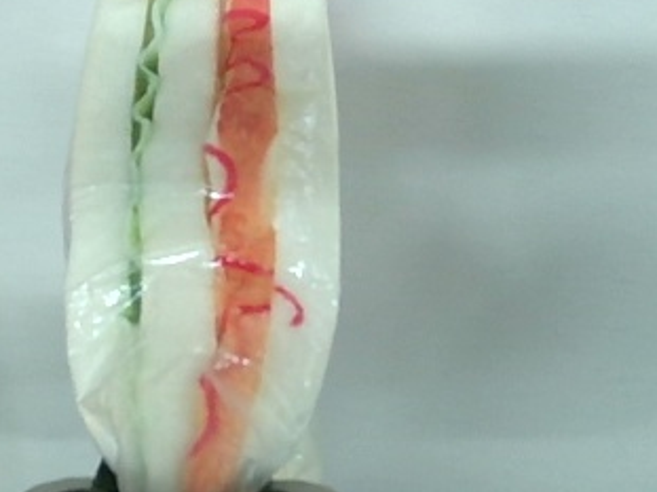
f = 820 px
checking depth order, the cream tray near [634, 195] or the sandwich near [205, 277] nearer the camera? The sandwich
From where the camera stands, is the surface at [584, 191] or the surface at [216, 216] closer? The surface at [216, 216]
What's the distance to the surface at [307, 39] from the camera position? 138 millimeters
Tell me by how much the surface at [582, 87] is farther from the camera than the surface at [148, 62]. 117 millimeters
